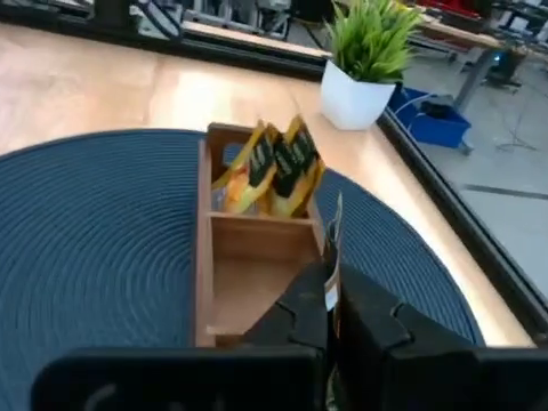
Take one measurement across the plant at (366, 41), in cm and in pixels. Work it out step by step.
Physical span ≈ 9.0 cm
Edge pixels: (331, 41), (407, 41)
Span in pixels = 407 - 331 = 76 px
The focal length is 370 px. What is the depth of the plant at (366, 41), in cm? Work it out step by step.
Depth = focal length * physical span / span in pixels = 370 * 9.0 / 76 = 43.8 cm
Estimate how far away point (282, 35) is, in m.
2.023
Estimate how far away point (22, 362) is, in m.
0.177
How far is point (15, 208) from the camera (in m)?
0.246
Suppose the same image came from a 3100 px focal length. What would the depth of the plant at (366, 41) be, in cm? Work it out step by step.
Depth = focal length * physical span / span in pixels = 3100 * 9.0 / 76 = 367.1 cm
